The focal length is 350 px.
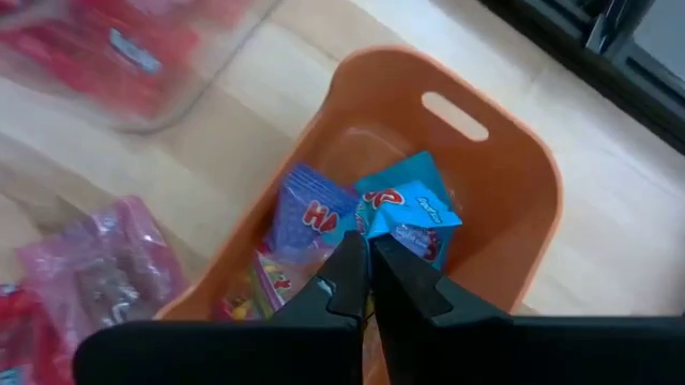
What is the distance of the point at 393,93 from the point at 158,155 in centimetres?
11.8

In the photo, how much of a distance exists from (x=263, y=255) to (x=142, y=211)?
70 mm

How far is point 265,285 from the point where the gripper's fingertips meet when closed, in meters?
0.054

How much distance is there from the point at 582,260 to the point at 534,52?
12.8 cm

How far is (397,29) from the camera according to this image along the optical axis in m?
0.203

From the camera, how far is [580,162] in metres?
0.208

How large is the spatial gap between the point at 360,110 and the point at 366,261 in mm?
100

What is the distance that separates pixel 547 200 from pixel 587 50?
114 millimetres

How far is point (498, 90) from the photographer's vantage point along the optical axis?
0.207 m

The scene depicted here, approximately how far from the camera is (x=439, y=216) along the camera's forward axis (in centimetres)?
16.0

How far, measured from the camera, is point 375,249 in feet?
0.299

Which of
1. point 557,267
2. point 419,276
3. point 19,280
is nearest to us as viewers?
point 419,276

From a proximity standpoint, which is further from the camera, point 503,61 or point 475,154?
point 503,61

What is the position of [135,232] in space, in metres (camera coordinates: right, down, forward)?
(-0.097, 0.020, 0.164)

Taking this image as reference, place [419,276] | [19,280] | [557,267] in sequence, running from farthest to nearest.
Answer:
[557,267] > [19,280] > [419,276]

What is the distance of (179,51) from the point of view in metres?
0.171

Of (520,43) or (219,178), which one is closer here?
(219,178)

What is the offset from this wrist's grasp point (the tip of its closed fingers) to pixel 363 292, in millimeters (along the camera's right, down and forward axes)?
(-6, 1, -42)

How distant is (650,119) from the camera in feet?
0.698

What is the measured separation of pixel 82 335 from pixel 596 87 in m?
0.308

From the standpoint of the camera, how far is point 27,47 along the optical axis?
6.53 inches

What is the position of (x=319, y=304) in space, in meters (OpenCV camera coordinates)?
(-0.004, 0.020, 0.062)

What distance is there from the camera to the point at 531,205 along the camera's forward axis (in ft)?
0.480

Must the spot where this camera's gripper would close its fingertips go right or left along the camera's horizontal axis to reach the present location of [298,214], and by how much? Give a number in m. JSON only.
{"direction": "left", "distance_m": 0.029}

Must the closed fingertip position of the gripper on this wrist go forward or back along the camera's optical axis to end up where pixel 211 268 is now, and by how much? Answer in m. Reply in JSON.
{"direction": "forward", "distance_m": 0.023}

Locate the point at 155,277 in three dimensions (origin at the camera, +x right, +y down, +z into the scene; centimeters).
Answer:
(-8.6, 4.0, 16.1)

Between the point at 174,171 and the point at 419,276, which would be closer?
the point at 419,276
